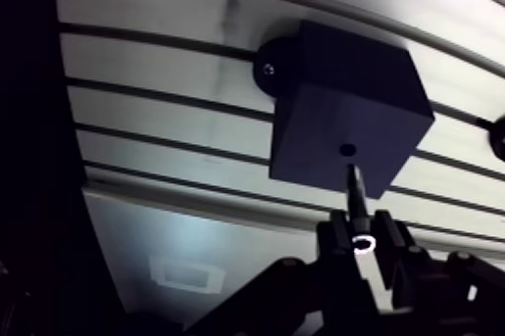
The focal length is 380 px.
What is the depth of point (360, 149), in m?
0.207
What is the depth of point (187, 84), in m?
0.257
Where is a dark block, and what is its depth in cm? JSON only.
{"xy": [353, 103], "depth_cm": 18.3}
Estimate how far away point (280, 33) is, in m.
0.225
